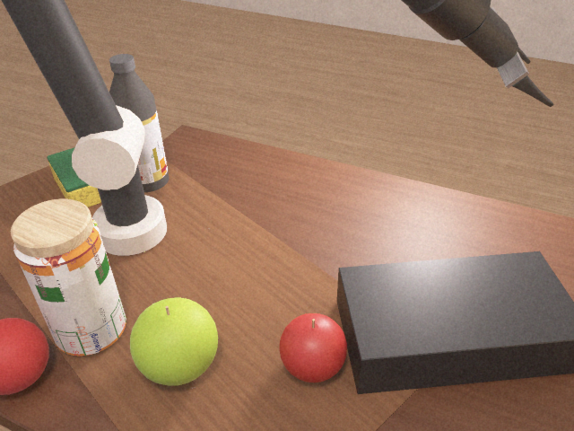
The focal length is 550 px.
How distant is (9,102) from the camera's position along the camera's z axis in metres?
2.585

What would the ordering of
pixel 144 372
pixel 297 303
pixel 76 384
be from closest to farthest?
pixel 144 372
pixel 76 384
pixel 297 303

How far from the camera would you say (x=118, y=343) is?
0.576 m

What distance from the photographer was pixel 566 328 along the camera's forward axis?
0.512 m

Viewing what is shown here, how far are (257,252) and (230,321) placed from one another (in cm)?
11.2

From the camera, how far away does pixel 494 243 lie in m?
0.689

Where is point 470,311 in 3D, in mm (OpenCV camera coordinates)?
(177, 92, 531)

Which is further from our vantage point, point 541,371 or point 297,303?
point 297,303

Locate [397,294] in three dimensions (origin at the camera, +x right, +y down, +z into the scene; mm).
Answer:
(111, 79, 549)

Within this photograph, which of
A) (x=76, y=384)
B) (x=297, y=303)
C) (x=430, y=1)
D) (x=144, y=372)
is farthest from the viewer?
(x=297, y=303)

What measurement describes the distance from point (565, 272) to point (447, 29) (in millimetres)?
335

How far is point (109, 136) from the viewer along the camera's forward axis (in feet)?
1.929

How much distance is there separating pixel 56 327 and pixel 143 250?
0.167 metres

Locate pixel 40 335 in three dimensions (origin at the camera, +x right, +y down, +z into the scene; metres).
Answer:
(-0.238, 0.116, 0.530)

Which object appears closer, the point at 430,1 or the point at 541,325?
the point at 430,1

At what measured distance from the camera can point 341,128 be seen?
2340mm

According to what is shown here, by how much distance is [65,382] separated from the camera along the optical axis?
0.543 metres

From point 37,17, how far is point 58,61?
44 mm

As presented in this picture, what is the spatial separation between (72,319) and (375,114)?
2.074 metres

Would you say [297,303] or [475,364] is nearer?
[475,364]

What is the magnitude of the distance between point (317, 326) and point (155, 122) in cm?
38.1

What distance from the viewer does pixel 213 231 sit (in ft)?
2.343

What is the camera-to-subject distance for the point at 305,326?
51.3 centimetres
